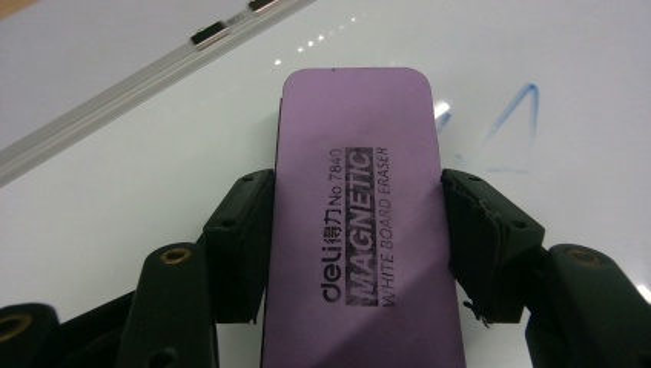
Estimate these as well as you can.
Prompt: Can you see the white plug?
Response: Nope.

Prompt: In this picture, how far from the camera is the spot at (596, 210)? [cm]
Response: 12.0

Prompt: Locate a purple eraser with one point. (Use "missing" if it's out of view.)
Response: (361, 223)

